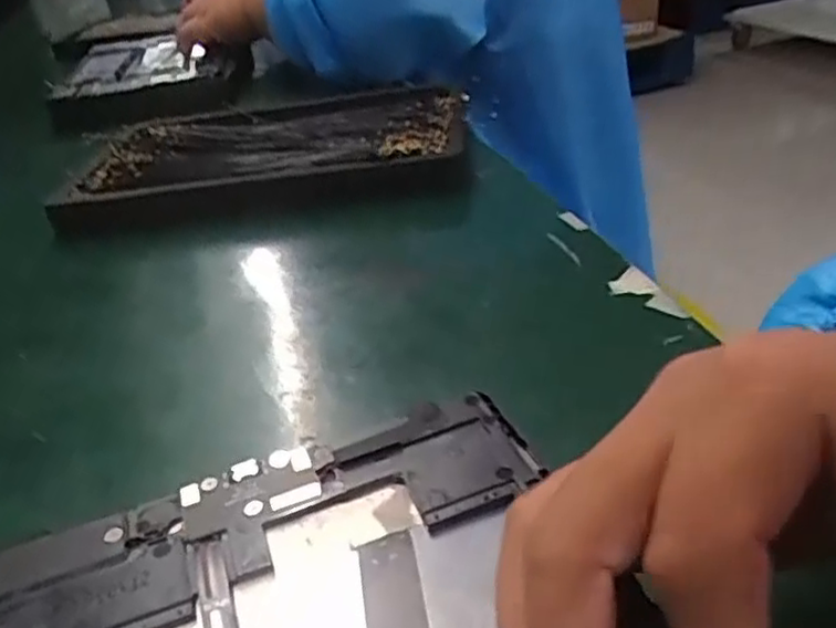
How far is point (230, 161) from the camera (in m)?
0.479
